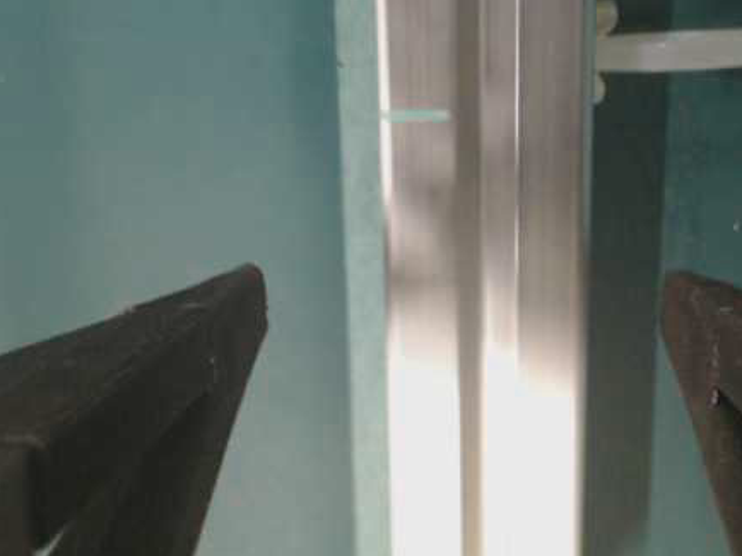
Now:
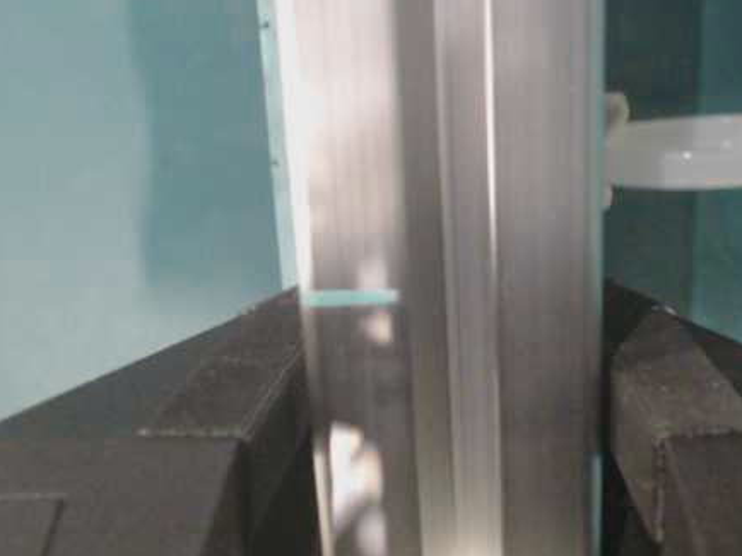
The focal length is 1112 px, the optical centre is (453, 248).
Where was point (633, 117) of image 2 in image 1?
[621, 27]
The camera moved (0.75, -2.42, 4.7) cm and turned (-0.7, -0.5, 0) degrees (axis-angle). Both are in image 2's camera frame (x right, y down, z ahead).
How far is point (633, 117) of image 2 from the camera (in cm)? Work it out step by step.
Match in image 1: (621, 27)
Lens distortion: small
Corrected for the turn = (621, 27) rotated by (0.7, 0.5, 0) degrees = (631, 13)
Disparity in y = 13 - 117 = -104 px
Pixels from centre = 13 - 248 = -235 px
Depth = (focal length * move down - pixels from centre * move ahead) / disparity = (1112 * (-2.42) - (-235) * 4.7) / (-104) = (-2691.04 - (-1104.5)) / (-104) = -1586.54 / (-104) = 15.3 cm
